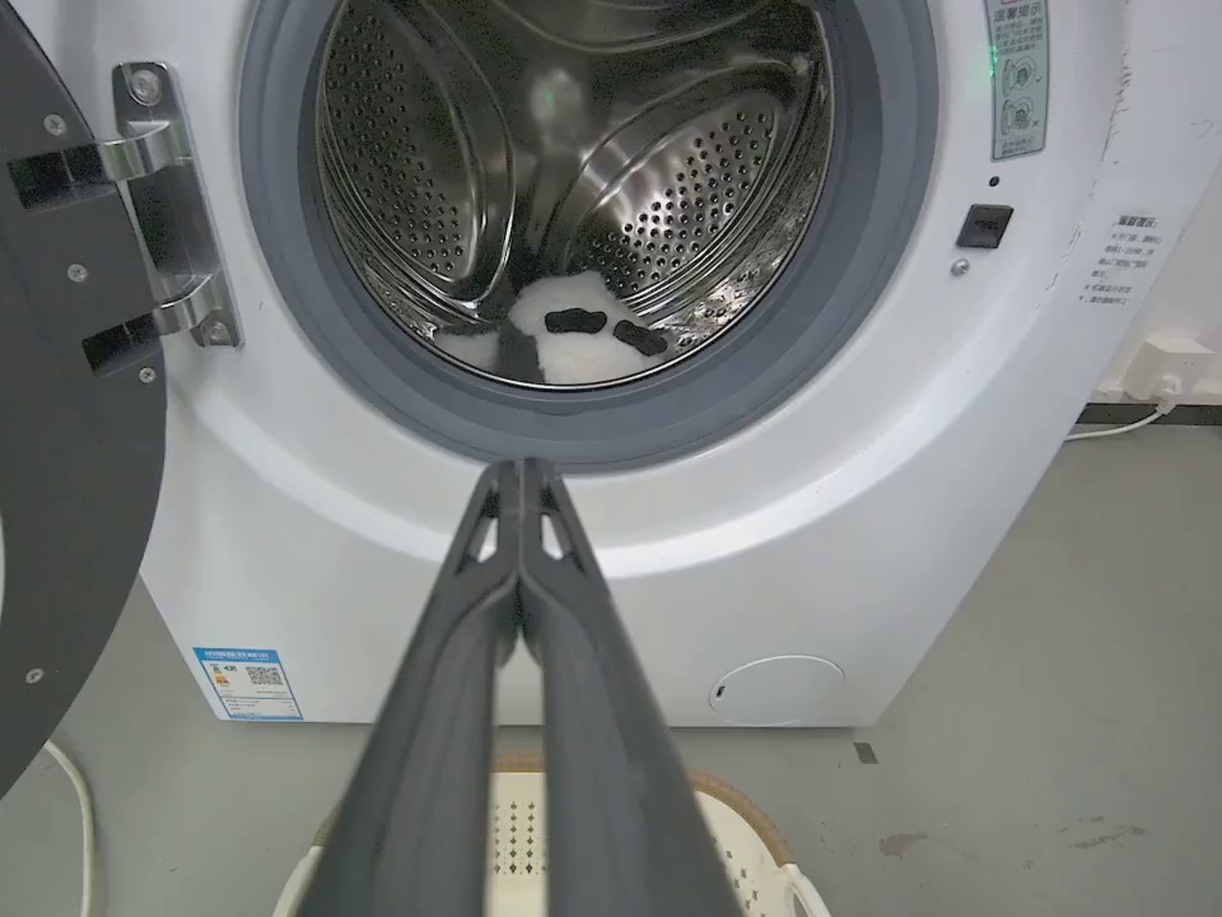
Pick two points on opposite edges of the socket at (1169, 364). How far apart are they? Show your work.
Physical size ≈ 10.2 cm
Opposite edges: (1150, 399), (1184, 338)
Size in pixels = √((1184 − 1150)² + (399 − 338)²) = 70 px
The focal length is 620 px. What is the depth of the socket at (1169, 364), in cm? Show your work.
Distance from the camera = focal length × physical size ÷ size in pixels = 620 × 10.2 ÷ 70 = 90.3 cm
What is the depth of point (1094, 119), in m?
0.269
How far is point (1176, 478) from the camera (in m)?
0.876
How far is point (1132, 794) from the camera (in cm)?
53.7
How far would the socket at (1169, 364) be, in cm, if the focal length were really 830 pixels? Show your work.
Distance from the camera = focal length × physical size ÷ size in pixels = 830 × 10.2 ÷ 70 = 120.9 cm
